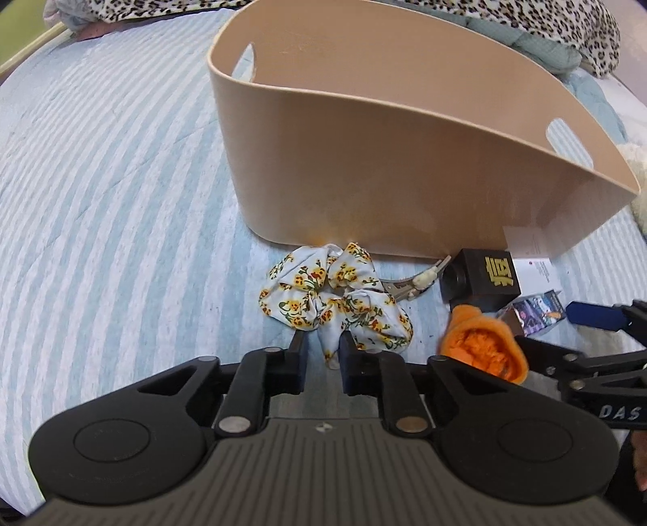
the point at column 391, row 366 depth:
8.9 cm
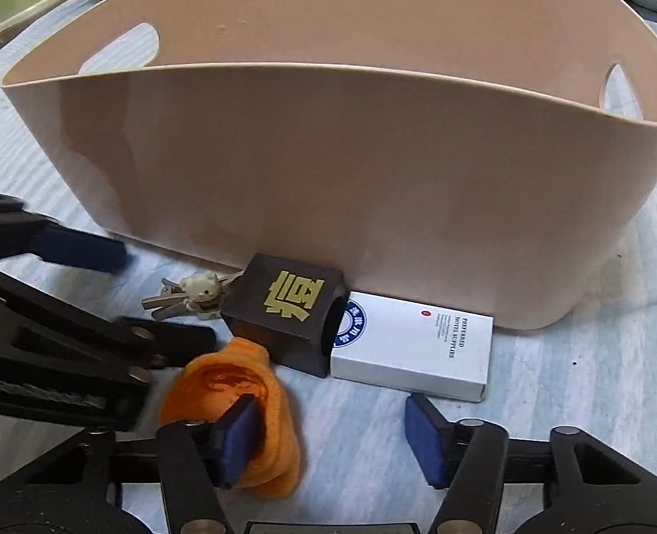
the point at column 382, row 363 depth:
15.1 cm
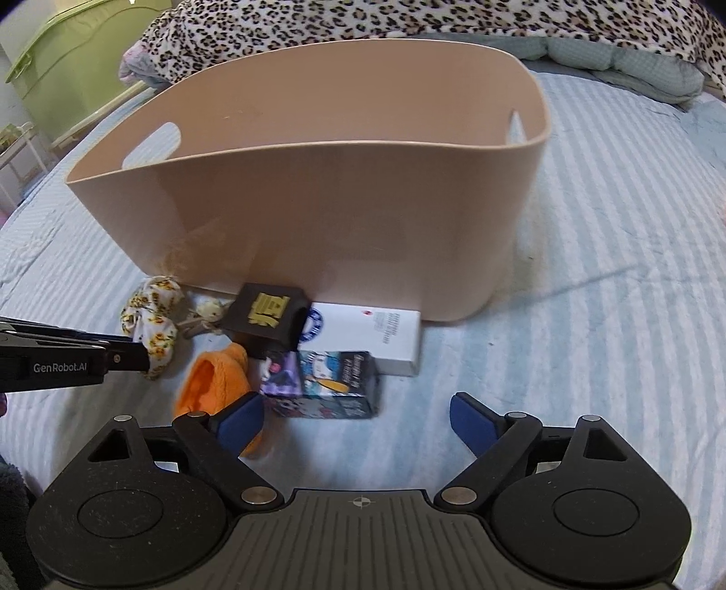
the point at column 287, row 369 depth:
15.2 cm
